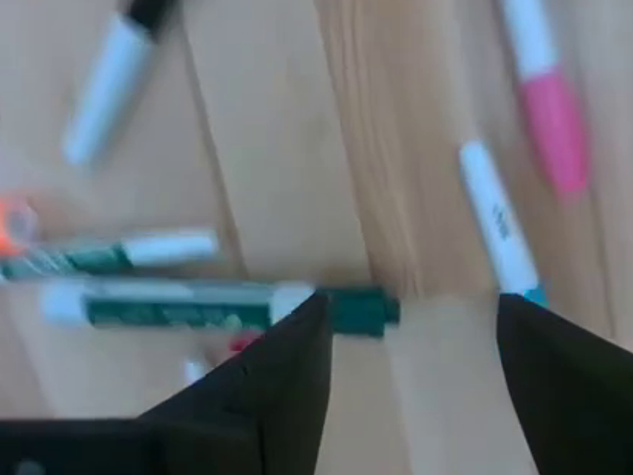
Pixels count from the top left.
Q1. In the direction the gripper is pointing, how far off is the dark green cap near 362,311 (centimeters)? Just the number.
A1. 4

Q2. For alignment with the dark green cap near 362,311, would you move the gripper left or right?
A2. left

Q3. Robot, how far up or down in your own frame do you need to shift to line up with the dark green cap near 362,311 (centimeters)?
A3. 3 down

